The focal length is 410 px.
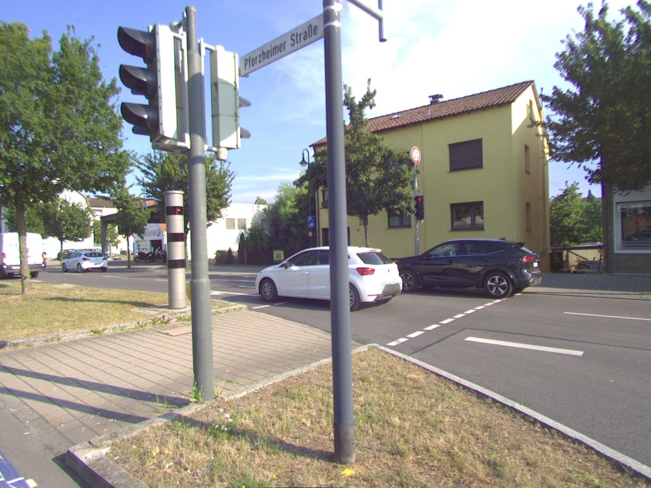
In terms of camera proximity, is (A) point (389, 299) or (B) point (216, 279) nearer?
(A) point (389, 299)

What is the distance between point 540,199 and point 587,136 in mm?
11591

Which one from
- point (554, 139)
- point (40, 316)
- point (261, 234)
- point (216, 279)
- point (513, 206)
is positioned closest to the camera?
point (40, 316)

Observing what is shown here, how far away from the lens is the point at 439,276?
12.1 metres

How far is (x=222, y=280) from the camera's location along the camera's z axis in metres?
18.8

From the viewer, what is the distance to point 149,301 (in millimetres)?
10084

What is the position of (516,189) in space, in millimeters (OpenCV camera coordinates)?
(8356, -2323, 18227)

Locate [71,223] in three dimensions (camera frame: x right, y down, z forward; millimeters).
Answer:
(-25348, -1939, 39246)

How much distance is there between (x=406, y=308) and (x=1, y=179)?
10.5 metres

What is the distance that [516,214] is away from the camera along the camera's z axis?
59.1 ft

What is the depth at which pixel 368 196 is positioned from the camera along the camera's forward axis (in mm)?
16952

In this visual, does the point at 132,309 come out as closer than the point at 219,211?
Yes

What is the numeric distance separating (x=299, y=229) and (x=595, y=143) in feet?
54.9

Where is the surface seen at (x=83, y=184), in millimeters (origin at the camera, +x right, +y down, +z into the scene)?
(-7510, -1809, 12203)

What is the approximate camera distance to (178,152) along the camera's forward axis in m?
3.79

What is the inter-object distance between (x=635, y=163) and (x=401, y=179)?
706 cm

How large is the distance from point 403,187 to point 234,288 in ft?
25.4

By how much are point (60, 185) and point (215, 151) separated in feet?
35.5

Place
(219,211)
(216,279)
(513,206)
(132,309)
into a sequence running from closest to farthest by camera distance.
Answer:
(132,309), (513,206), (216,279), (219,211)

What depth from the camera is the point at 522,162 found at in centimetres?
1917

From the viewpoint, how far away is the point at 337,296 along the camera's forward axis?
30.5 feet

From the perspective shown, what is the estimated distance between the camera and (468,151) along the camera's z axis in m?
19.1

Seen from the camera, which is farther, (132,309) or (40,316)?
(132,309)
